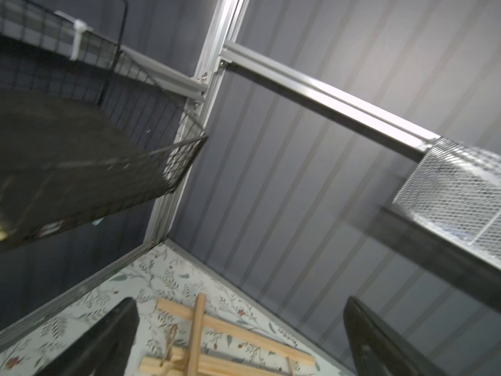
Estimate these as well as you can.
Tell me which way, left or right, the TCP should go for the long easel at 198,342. left
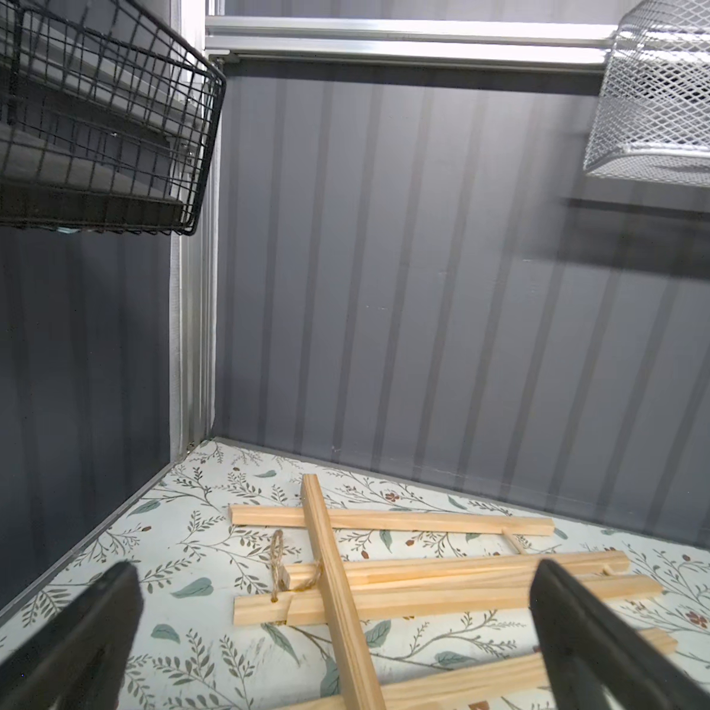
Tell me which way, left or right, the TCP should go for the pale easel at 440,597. right
